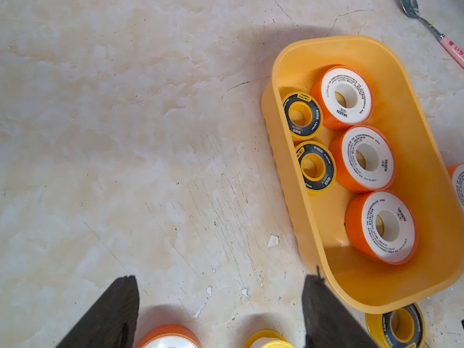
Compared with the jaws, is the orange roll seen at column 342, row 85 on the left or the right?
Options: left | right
right
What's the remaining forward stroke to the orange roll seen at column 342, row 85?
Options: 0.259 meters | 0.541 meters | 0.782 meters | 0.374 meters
0.259 meters
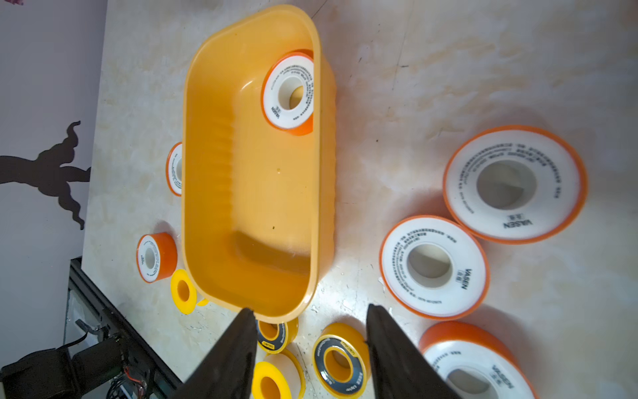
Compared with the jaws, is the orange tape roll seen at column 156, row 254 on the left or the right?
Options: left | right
left
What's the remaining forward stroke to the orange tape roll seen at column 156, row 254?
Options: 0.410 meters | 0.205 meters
0.205 meters
